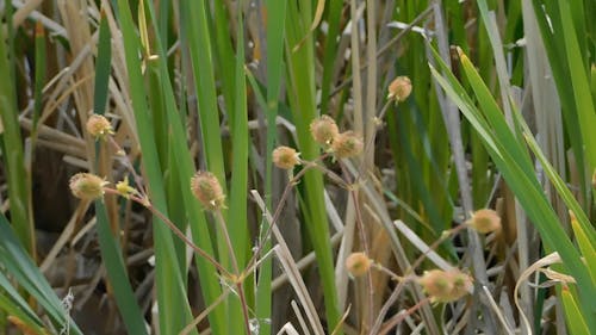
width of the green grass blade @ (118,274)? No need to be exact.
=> For the green grass blade @ (118,274), the width is 1 cm.
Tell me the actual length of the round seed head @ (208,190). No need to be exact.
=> The physical length of the round seed head @ (208,190) comes to roughly 2 cm.
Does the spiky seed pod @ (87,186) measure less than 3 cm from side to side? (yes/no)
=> yes
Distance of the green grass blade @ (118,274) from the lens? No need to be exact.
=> Measured from the camera, the green grass blade @ (118,274) is 107 cm away.
